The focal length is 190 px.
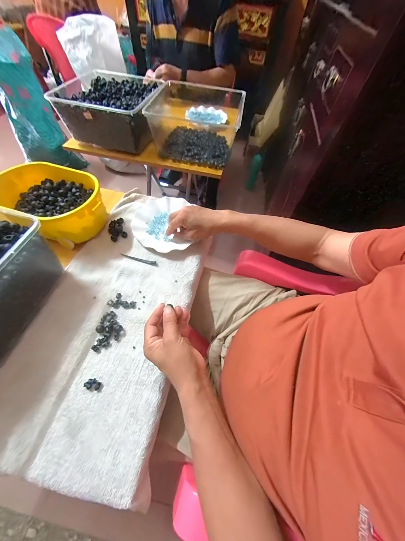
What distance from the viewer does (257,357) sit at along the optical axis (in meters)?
0.293

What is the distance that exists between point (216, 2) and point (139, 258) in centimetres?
123.3

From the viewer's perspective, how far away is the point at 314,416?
209 mm

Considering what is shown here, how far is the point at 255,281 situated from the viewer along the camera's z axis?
50.0 centimetres

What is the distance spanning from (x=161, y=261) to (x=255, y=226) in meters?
0.239

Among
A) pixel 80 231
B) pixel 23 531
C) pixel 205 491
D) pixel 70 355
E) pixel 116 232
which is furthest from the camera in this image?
pixel 23 531

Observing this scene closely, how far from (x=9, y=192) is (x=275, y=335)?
0.660 metres

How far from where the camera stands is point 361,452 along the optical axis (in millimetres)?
168

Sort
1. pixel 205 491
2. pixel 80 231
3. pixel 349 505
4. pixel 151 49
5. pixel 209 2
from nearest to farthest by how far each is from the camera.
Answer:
pixel 349 505, pixel 205 491, pixel 80 231, pixel 209 2, pixel 151 49

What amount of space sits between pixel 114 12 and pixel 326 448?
3.001 m

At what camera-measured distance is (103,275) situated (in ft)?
1.431

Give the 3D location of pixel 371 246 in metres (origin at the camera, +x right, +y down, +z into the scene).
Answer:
(0.246, -0.035, 0.283)

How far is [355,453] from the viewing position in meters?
0.170

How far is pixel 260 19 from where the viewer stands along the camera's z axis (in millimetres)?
1070

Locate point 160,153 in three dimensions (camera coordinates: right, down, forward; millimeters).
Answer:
(-152, -418, 695)

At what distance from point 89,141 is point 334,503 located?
1.013m

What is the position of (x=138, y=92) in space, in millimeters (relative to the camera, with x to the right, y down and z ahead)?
(-240, -664, 722)

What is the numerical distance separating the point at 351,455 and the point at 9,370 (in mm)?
493

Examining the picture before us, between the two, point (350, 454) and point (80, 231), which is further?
point (80, 231)

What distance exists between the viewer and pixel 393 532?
13.2cm

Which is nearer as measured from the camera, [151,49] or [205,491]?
[205,491]

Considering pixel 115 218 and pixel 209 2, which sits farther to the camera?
pixel 209 2

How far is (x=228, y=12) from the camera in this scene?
884 millimetres
